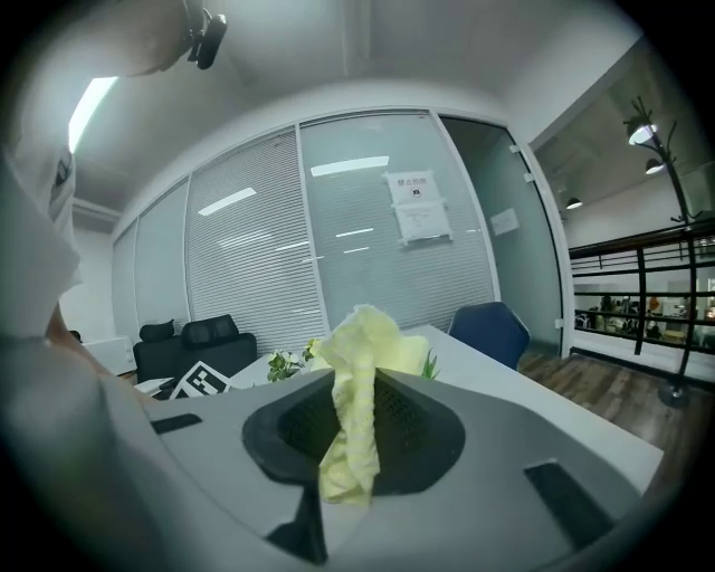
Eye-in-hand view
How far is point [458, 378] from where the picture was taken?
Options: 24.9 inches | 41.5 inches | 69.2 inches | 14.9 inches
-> 14.9 inches
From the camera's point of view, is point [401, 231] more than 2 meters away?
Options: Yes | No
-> No
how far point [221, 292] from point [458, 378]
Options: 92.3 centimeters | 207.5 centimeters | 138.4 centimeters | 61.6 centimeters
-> 138.4 centimeters
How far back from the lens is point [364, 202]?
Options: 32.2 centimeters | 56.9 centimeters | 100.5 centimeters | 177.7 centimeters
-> 100.5 centimeters
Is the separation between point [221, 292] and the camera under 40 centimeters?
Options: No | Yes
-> No
